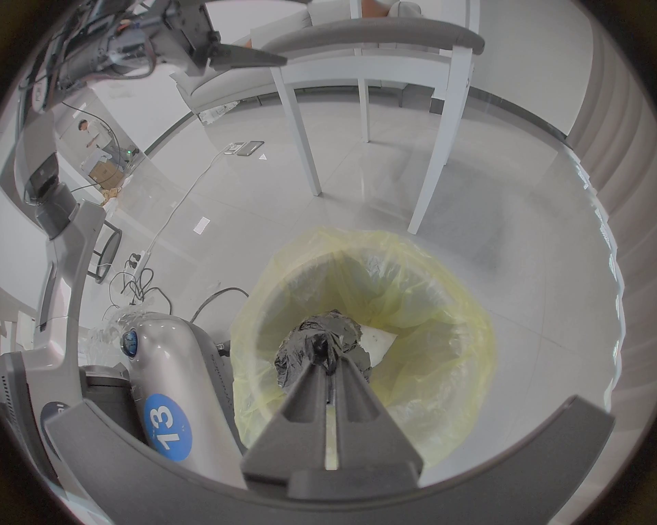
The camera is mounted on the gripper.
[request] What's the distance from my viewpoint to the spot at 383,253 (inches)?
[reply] ~7.1 inches
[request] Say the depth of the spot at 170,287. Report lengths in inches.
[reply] ~21.2 inches
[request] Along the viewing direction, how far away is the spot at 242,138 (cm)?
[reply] ~94.0 centimetres
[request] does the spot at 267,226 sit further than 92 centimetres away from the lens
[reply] no
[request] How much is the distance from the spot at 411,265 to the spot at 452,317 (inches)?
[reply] ~2.7 inches
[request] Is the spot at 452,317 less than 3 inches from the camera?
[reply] no
